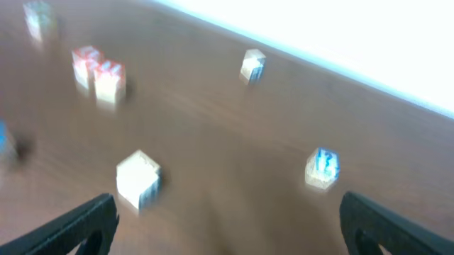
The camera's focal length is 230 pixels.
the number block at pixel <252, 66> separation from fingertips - 38.0 cm
